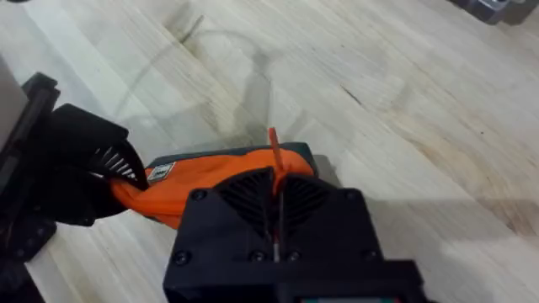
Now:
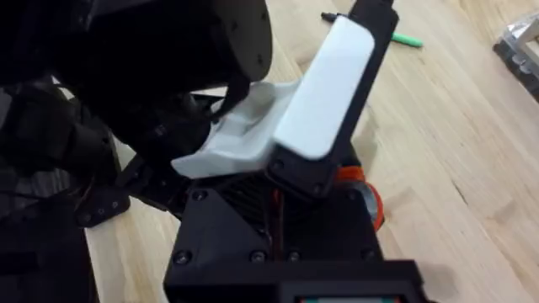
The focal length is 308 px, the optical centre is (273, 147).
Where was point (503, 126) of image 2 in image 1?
[377, 10]
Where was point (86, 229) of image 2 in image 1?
[26, 263]
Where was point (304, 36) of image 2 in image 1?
out of view
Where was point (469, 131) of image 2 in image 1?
[345, 29]
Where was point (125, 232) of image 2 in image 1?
[60, 254]
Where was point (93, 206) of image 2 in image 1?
[21, 241]
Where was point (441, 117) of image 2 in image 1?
[315, 25]
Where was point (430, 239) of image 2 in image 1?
[335, 153]
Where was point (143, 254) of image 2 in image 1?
[82, 268]
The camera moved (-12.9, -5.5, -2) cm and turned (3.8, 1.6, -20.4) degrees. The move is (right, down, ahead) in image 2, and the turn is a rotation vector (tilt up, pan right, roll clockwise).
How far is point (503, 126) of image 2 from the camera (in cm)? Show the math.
In image 1: (377, 10)
Lens distortion: small
With the camera's turn undone = (377, 10) rotated by (-3.8, -1.6, 20.4) degrees = (402, 76)
Disparity in x = 402 − 503 = -101 px
Pixels from centre = 402 − 273 = 129 px
Depth = (focal length × move right − pixels from centre × move ahead) ÷ disparity = (308 × (-12.9) − 129 × (-2)) ÷ (-101) = (-3973.2 − (-258)) ÷ (-101) = -3715.2 ÷ (-101) = 36.8 cm
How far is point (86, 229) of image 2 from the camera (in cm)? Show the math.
In image 1: (26, 263)
Lens distortion: small
With the camera's turn undone = (26, 263) rotated by (-3.8, -1.6, 20.4) degrees = (-23, 189)
Disparity in x = -23 − 86 = -109 px
Pixels from centre = -23 − 273 = -296 px
Depth = (focal length × move right − pixels from centre × move ahead) ÷ disparity = (308 × (-12.9) − (-296) × (-2)) ÷ (-109) = (-3973.2 − 592) ÷ (-109) = -4565.2 ÷ (-109) = 41.9 cm
